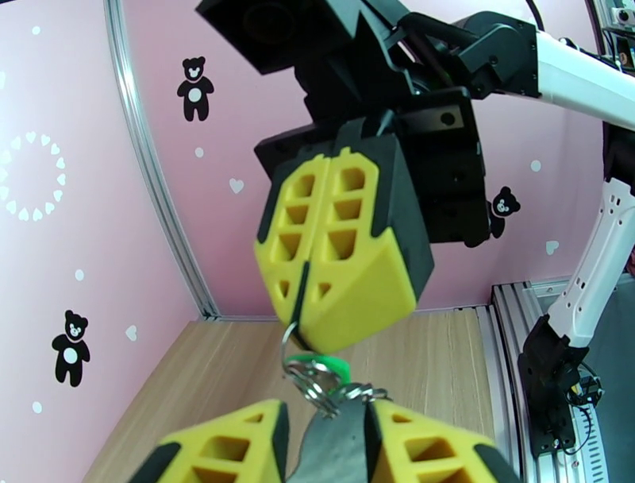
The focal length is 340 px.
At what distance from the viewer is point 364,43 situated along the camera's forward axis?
117 millimetres

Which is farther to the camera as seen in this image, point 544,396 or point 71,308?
point 71,308

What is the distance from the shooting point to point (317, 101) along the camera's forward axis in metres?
0.142

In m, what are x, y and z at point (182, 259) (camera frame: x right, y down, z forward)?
(-0.375, 0.026, 0.814)

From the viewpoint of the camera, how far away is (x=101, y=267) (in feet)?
1.908

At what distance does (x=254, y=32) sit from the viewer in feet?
0.302

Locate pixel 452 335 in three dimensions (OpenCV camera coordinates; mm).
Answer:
(232, 158, 567)

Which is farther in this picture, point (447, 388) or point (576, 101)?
point (447, 388)

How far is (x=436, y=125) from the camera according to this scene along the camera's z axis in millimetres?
122

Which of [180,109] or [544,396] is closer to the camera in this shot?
[544,396]

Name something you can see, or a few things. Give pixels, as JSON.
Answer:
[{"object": "keyring", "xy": [294, 338]}]

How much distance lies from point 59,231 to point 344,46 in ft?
2.109

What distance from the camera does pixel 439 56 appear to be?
6.69 inches

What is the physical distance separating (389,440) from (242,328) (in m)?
0.724

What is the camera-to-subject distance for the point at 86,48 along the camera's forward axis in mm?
498

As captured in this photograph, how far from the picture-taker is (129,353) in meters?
0.612

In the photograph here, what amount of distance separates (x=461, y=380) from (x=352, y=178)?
477 mm

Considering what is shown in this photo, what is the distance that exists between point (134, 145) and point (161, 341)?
48.6 centimetres
